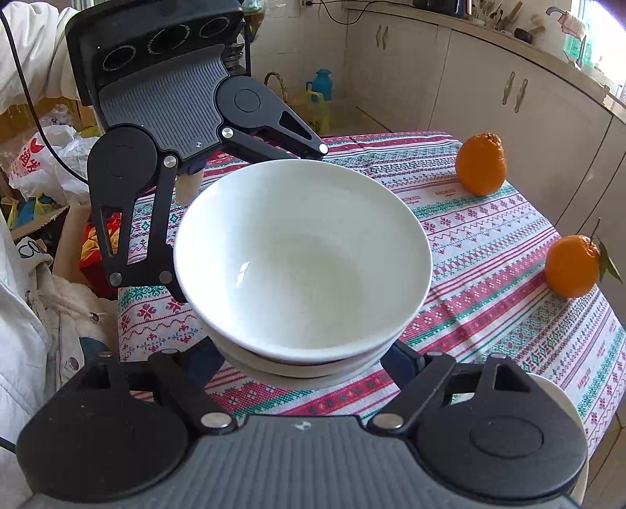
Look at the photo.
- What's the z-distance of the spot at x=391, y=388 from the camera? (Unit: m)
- Close to 0.205 meters.
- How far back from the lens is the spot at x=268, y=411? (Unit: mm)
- Its depth is about 191 millimeters.
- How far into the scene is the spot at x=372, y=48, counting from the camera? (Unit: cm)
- That's 126.8 centimeters.
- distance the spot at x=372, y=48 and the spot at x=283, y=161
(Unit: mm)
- Estimated: 1690 millimeters.
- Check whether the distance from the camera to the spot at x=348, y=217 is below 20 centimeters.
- Yes.
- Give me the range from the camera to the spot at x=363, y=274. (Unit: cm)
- About 14.1 centimeters from the camera.
